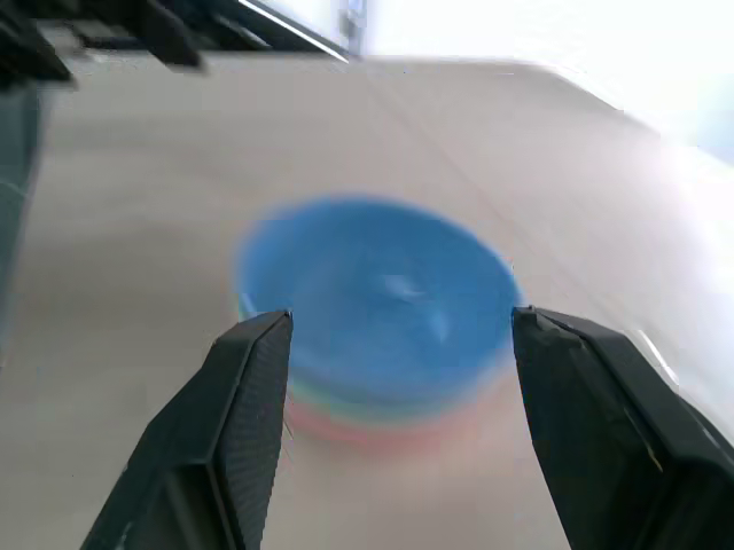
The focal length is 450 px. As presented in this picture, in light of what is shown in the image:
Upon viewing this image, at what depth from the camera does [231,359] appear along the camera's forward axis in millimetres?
74

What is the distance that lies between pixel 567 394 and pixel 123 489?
0.218 feet

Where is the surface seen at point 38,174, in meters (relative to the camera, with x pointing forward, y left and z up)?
(0.360, 0.260, 0.081)

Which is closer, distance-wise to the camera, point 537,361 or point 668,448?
point 668,448

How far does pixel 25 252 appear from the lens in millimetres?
298

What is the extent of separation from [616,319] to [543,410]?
300 mm

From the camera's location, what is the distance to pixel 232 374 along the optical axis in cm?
7.0

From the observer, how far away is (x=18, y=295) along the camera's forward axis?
10.67 inches

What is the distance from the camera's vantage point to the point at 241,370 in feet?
0.23

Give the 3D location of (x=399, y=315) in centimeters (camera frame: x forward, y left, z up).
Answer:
(26.8, -2.3, -2.4)

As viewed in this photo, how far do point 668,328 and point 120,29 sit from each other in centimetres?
41.2

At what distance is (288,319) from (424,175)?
0.38m

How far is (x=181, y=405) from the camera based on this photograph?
0.07 m

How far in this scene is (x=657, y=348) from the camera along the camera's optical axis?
0.32 m

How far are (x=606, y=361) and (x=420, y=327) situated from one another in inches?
7.70

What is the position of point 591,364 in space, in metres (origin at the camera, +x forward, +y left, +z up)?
(0.070, -0.036, -0.014)

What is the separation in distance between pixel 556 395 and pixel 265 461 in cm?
5.1

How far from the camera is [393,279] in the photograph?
0.28 metres

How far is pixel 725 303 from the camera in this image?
1.221 feet
